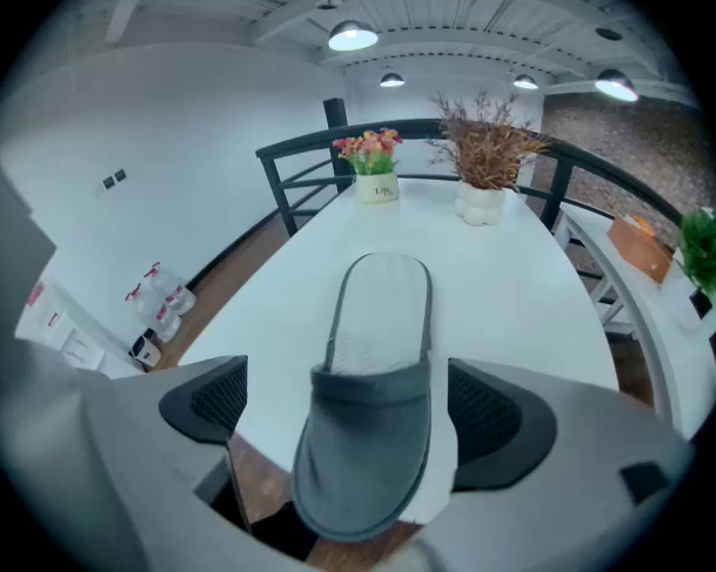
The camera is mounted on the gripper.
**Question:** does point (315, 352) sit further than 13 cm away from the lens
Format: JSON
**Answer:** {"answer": true}

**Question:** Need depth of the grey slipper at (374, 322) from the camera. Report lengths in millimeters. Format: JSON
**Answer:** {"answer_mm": 221}

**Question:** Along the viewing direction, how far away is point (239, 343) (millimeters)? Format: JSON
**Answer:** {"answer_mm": 221}

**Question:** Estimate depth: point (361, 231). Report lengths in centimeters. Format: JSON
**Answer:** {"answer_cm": 38.5}

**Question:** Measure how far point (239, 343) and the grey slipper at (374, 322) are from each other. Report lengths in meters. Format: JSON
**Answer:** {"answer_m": 0.195}

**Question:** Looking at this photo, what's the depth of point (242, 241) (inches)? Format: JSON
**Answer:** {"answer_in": 88.9}

